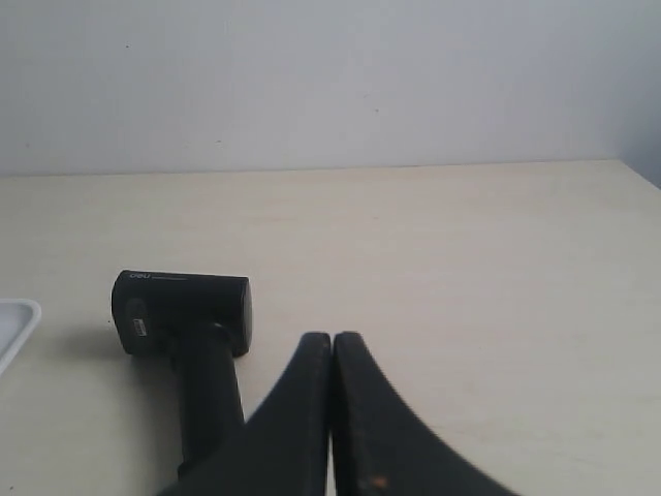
* **the black scanner at (x=191, y=331) distance from lens (inches):** 14.0
* **farther from viewpoint the pale tabletop at (x=485, y=269) vs the surface at (x=498, y=454):** pale tabletop at (x=485, y=269)
* **extra depth of the tray at (x=16, y=320) over the surface at (x=465, y=450) (inches):** 4.3
* **the surface at (x=162, y=367) depth estimate (inches):** 15.1
* **the surface at (x=89, y=74) depth value (inches):** 24.1
* **the surface at (x=408, y=308) depth (inches):** 17.2
* **straight-line distance the black scanner at (x=191, y=331) to the pale tabletop at (x=485, y=269) (inches):** 11.0
